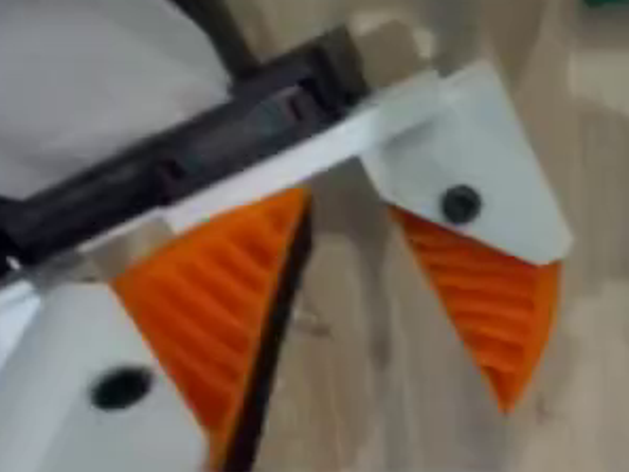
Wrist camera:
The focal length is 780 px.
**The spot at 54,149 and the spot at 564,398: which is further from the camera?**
The spot at 564,398.

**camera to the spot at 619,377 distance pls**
391mm.

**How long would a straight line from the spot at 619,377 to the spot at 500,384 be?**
199mm.

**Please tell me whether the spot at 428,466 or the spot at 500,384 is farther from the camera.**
The spot at 428,466.

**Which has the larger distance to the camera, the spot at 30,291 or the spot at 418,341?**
The spot at 418,341.

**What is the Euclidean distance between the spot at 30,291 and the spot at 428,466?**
266mm.

